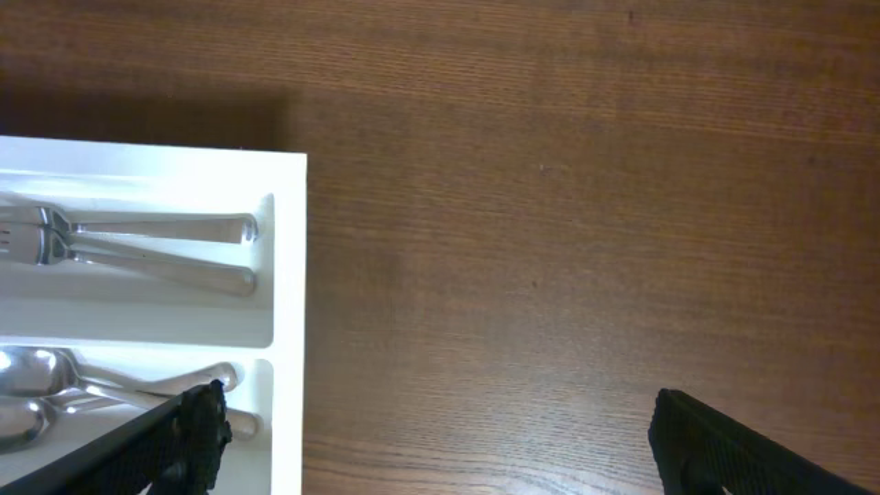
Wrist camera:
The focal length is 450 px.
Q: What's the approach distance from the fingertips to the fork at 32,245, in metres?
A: approx. 0.196 m
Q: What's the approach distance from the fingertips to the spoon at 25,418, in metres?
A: approx. 0.152 m
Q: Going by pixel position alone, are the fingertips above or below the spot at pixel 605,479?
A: above
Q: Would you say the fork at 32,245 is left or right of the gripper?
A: left
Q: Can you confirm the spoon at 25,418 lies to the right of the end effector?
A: nope
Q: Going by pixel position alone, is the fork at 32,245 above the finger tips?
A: yep
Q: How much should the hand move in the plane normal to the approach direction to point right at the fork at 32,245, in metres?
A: left: 0.272 m, then down: 0.052 m
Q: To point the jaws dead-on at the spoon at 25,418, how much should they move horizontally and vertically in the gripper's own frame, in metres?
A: left: 0.281 m, then down: 0.161 m
